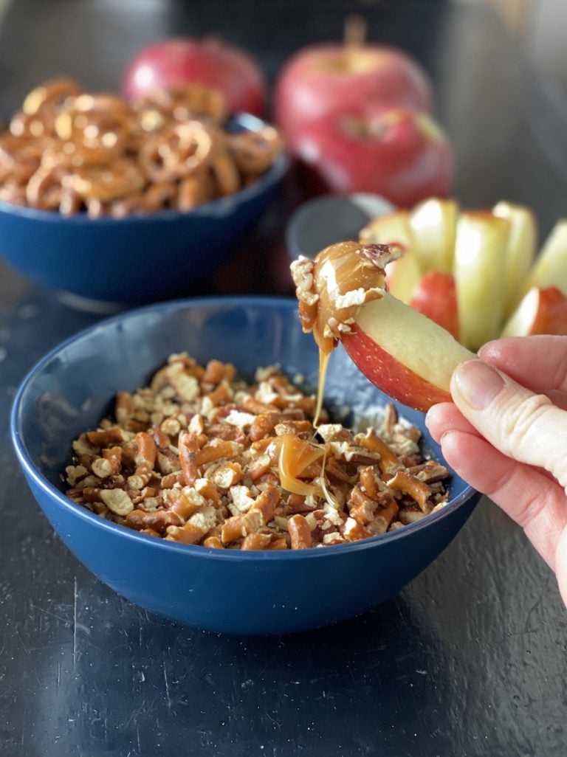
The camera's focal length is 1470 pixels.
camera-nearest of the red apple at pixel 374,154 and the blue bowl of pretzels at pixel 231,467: the blue bowl of pretzels
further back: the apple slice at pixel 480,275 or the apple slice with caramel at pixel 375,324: the apple slice
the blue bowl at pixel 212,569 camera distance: 43.6 cm
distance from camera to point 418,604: 49.9 cm
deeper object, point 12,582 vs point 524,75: point 524,75
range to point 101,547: 44.7 cm
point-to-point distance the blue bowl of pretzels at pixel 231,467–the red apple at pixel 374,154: 30.1 cm
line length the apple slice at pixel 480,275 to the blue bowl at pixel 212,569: 21.8 cm
